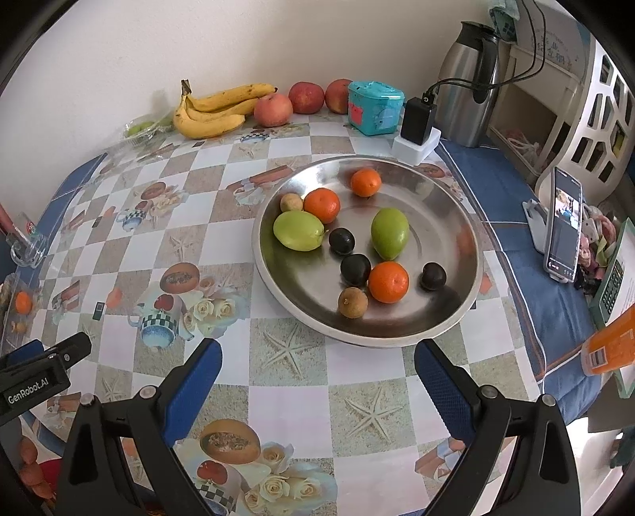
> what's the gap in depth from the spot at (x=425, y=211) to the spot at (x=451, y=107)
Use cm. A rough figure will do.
7 cm
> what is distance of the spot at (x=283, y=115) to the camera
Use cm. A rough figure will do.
36 cm
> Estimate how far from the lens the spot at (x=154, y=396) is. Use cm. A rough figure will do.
6 cm
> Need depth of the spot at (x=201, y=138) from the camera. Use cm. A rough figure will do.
39 cm
